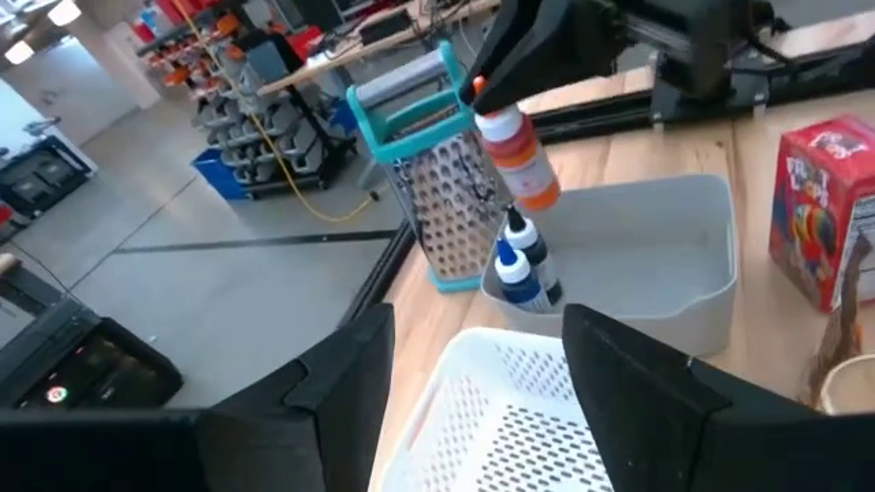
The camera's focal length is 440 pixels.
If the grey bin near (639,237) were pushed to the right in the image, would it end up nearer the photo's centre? no
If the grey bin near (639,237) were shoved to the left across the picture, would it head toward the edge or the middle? the middle
